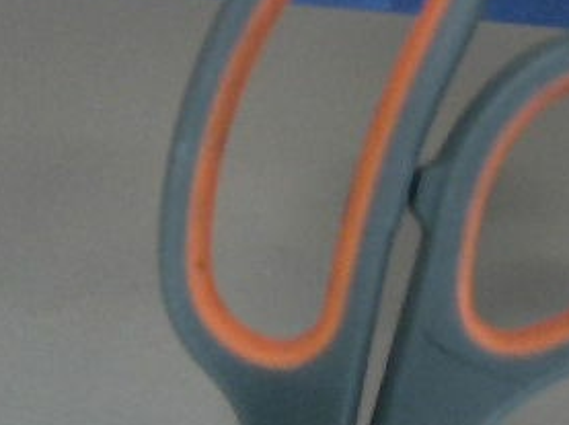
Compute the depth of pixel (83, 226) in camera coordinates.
It's about 20.1 cm away.
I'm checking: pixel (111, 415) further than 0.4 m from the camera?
No
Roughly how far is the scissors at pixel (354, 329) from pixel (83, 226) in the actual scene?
Just about 7.4 cm.
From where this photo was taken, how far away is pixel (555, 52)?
Close to 19.0 cm.
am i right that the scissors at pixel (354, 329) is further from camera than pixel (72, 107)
No
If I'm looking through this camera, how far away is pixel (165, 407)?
About 20.7 cm.
